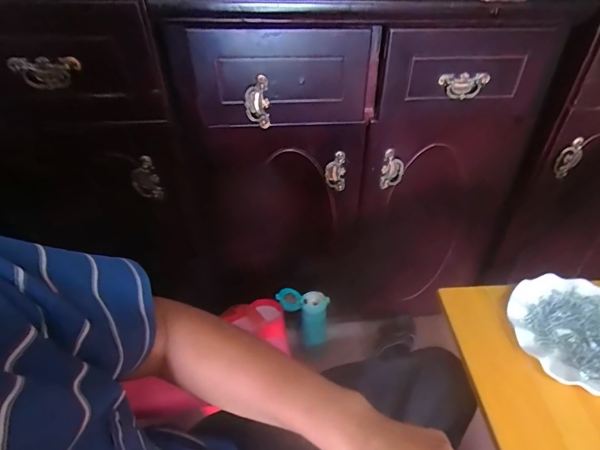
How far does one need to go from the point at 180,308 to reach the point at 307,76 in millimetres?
436

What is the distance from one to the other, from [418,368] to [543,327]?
0.183m

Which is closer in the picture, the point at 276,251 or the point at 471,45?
the point at 471,45

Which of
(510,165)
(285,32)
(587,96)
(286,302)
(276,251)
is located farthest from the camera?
(276,251)

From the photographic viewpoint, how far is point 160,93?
631mm

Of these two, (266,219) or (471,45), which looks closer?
(471,45)

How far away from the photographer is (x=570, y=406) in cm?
48.1

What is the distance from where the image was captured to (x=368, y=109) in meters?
0.739

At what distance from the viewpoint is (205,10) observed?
1.893ft

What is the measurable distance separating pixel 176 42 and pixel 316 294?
1.994 feet

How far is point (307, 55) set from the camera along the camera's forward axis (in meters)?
0.652

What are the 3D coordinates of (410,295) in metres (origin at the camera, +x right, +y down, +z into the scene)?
(0.297, 0.188, 1.084)

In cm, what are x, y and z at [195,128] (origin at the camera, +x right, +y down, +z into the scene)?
(-17.0, -15.8, 68.7)

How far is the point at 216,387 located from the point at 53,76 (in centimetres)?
48.0

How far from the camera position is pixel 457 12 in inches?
23.91

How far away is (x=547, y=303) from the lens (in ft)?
1.904

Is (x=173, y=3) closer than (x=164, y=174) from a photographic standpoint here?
Yes

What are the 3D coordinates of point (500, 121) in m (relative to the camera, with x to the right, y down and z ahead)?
(0.382, -0.196, 0.760)

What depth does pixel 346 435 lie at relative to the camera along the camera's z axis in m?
0.354

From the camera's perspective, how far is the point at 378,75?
695mm

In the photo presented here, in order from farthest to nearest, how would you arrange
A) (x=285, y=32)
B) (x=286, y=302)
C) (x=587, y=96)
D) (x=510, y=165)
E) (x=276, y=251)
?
(x=276, y=251), (x=286, y=302), (x=510, y=165), (x=587, y=96), (x=285, y=32)

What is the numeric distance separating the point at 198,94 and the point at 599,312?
679 mm

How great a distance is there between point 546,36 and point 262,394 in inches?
27.29
